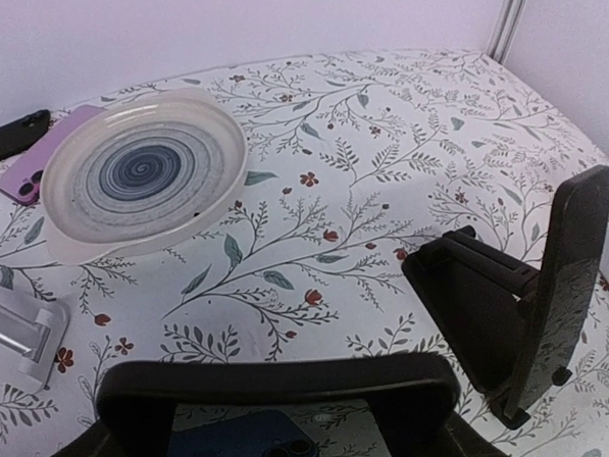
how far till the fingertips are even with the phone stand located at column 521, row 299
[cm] 5.9 cm
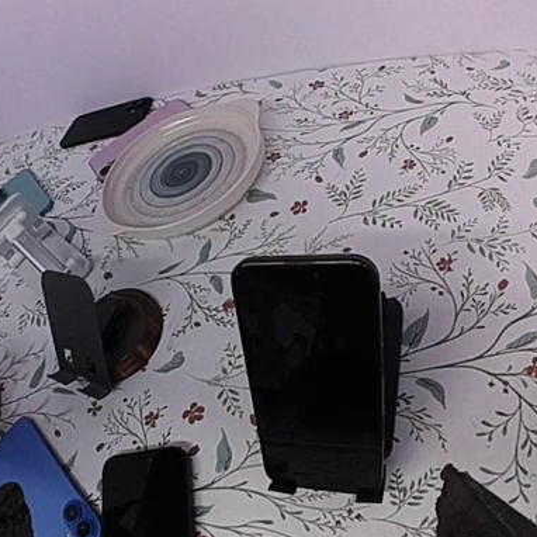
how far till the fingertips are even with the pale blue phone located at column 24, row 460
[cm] 19.7 cm
